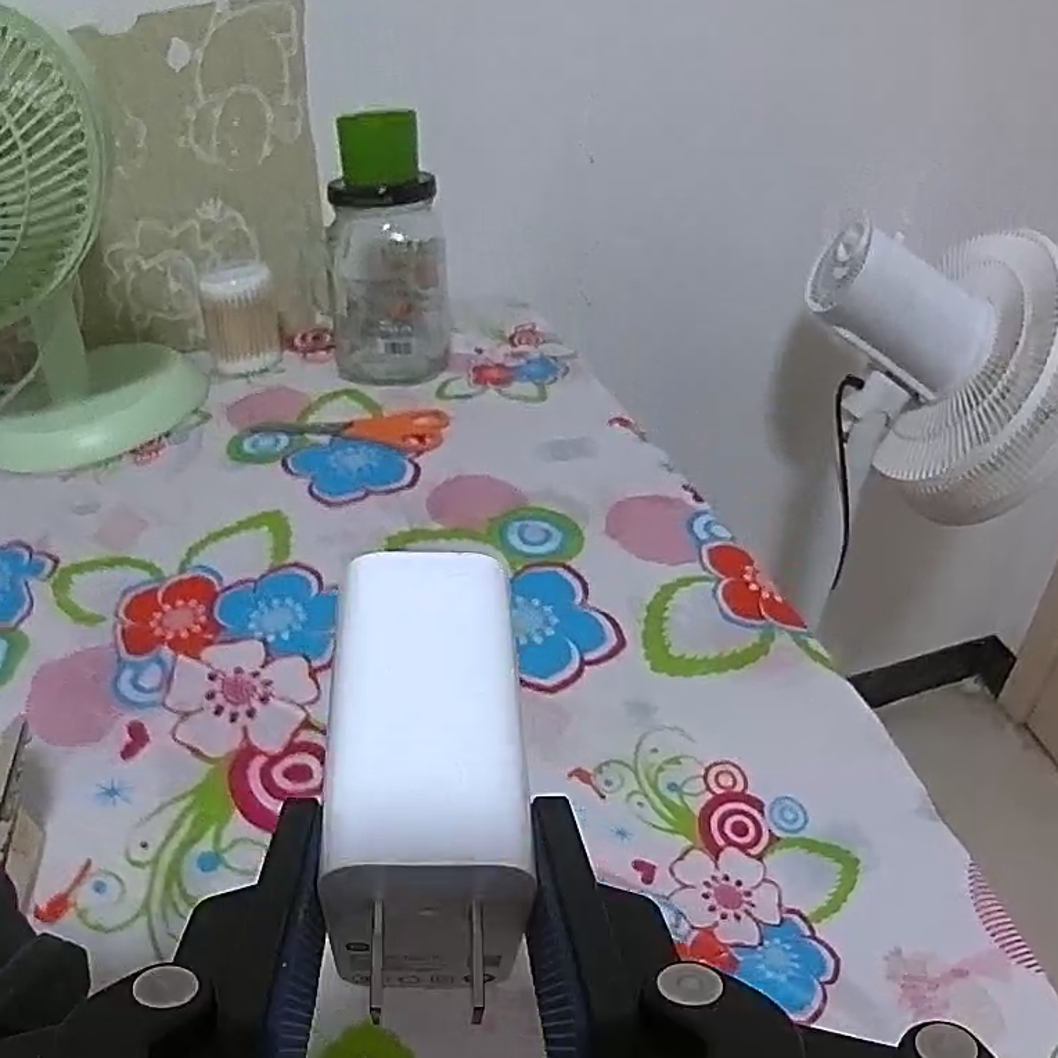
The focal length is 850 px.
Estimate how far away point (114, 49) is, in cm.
50.6
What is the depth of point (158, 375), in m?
0.573
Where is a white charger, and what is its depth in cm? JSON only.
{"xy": [427, 781], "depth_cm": 10.8}
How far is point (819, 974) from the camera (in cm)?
23.8
